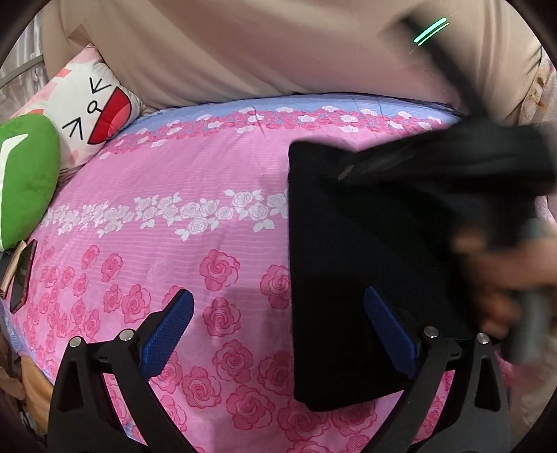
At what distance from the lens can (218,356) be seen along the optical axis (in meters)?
0.14

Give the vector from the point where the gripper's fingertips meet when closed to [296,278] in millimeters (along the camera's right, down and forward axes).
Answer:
(14, 3, 25)

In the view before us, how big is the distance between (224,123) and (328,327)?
43.7 centimetres

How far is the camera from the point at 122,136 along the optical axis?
482 mm

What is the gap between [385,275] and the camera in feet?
0.48

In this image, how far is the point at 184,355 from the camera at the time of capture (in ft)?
0.44

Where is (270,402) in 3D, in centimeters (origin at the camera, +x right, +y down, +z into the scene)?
(-0.5, 12.1, 11.1)

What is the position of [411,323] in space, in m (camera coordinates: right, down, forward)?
(0.058, 0.041, 0.072)

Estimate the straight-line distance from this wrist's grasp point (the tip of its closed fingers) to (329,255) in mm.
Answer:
53

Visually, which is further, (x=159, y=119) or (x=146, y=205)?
(x=159, y=119)

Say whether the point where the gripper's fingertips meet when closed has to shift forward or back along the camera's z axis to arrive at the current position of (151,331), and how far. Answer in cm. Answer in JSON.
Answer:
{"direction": "back", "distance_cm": 6.1}

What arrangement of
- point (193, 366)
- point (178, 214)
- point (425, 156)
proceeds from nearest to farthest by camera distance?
point (425, 156) → point (193, 366) → point (178, 214)

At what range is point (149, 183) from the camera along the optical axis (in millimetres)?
291

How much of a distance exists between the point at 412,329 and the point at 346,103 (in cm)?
52.2

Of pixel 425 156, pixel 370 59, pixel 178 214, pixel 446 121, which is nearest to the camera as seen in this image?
pixel 425 156

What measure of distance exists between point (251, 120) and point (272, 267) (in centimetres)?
34.8

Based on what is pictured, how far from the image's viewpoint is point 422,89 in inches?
14.80

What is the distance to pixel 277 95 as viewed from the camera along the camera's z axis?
1.623 feet

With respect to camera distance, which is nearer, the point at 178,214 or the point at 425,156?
the point at 425,156

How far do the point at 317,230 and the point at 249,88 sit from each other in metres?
0.48

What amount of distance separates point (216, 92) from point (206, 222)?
0.46m

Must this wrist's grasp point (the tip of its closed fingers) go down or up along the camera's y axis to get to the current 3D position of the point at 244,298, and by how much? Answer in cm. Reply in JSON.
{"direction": "down", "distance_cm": 2.3}

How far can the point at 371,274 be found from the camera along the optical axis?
5.82 inches

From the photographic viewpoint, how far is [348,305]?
0.14m

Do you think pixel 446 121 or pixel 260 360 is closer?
pixel 260 360

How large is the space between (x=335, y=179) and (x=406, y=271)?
0.11 metres

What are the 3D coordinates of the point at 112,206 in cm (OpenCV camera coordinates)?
(-26.0, -3.2, 26.4)
